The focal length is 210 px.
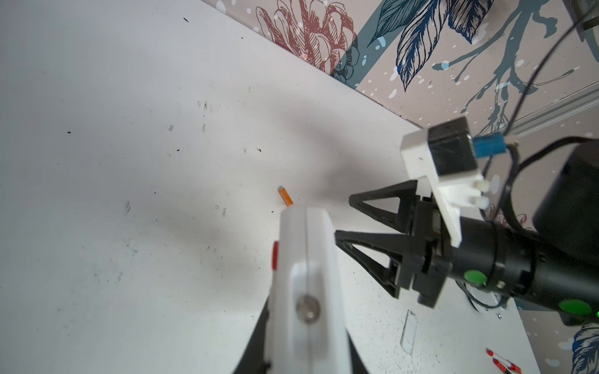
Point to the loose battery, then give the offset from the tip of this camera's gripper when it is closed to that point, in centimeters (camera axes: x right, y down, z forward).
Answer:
(284, 196), offset (-1.9, -3.1, 22.6)

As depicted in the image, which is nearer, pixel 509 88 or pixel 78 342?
pixel 78 342

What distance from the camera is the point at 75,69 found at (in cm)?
24.4

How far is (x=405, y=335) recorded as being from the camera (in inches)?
13.87

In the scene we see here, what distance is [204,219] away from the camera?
0.844ft

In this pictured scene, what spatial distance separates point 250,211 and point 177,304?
12.4 centimetres

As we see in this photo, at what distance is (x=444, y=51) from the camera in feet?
1.701

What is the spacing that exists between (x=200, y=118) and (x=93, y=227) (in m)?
0.171

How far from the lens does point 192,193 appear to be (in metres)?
0.260

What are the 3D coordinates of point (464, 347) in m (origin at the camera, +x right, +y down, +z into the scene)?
(0.329, 0.306, 0.416)

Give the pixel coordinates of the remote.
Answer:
(308, 275)

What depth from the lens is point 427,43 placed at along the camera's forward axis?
501 mm

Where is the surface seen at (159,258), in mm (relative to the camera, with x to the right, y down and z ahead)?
(-145, 75, 221)

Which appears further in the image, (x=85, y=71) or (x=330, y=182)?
(x=330, y=182)

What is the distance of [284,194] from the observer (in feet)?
1.051

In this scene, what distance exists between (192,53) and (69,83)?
0.523 ft

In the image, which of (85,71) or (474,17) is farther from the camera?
(474,17)

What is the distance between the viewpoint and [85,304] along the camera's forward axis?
18.4cm

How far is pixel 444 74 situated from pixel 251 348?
0.724 m
